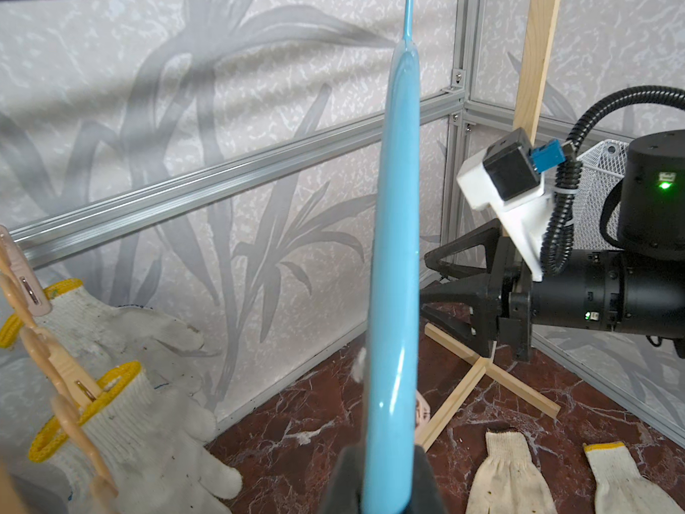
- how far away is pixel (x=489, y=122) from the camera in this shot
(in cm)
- 58.6 centimetres
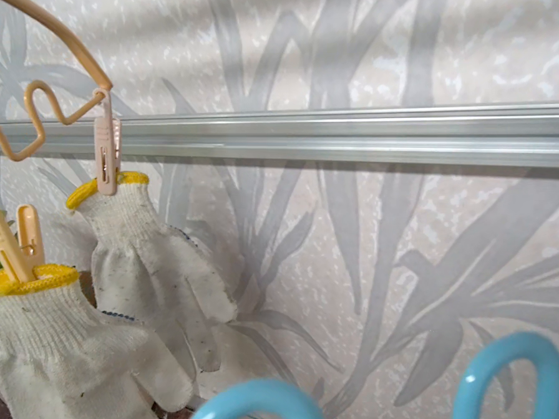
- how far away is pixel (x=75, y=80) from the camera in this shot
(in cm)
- 51.0 centimetres
